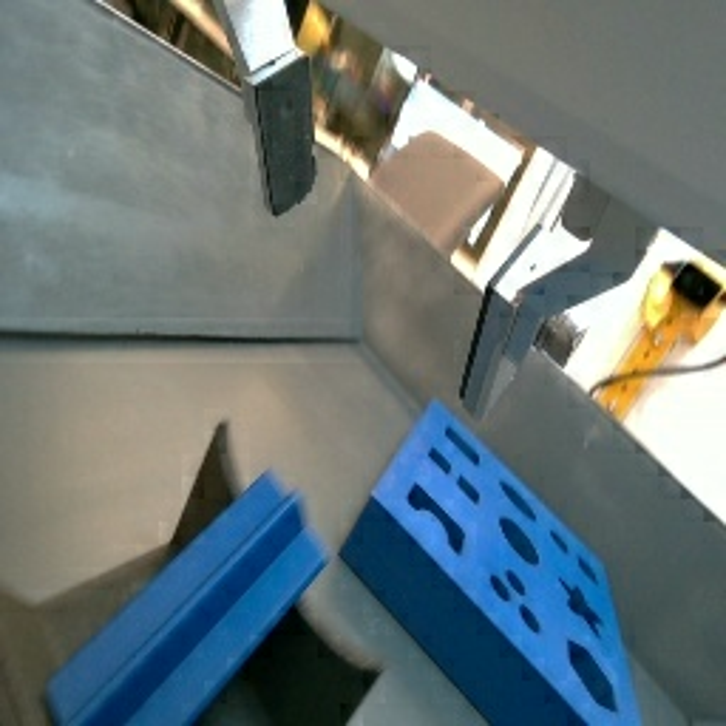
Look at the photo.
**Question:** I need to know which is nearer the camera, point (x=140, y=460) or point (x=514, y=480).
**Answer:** Point (x=140, y=460).

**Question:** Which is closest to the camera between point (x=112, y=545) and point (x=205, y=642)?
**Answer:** Point (x=205, y=642).

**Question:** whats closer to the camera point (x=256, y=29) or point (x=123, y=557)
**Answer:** Point (x=256, y=29).

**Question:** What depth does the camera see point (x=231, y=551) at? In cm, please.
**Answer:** 18.5 centimetres.

